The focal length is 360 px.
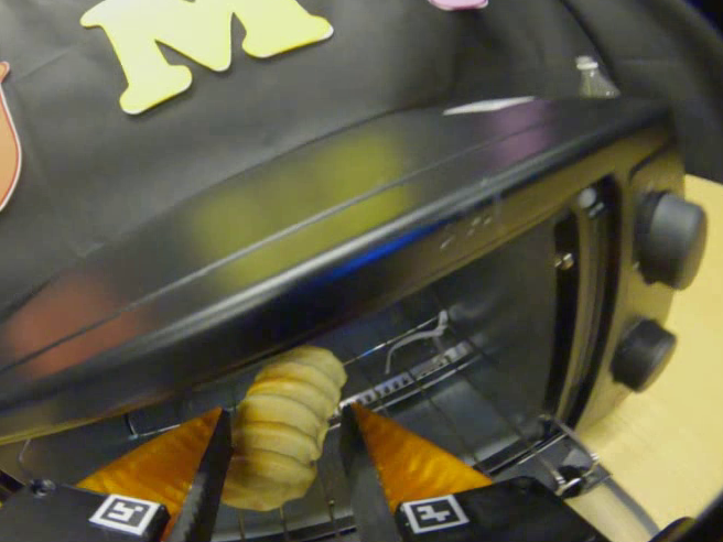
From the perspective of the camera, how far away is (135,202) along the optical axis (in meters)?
0.385

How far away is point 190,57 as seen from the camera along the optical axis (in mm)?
367

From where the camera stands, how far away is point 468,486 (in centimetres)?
7.9

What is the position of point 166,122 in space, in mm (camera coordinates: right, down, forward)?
(-248, -232, 381)

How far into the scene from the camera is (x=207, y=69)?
38.1cm

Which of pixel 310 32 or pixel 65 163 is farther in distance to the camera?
pixel 310 32

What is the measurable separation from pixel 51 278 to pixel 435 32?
30.20 inches

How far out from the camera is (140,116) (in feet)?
1.194

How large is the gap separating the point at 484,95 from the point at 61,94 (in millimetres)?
690

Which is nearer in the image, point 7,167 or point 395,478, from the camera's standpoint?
point 395,478

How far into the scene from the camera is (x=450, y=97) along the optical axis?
0.510 m

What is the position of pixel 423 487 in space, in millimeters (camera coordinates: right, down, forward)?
(21, 68, 80)

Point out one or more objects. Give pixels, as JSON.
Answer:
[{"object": "pale ridged pastry", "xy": [280, 422]}, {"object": "black toaster oven", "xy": [280, 235]}, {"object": "wire rack", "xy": [423, 378]}]

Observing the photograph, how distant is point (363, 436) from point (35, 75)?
65.4 cm

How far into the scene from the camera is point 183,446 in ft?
0.306

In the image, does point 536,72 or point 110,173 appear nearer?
point 110,173

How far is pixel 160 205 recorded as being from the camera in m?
0.398

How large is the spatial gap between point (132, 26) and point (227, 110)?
0.252 m
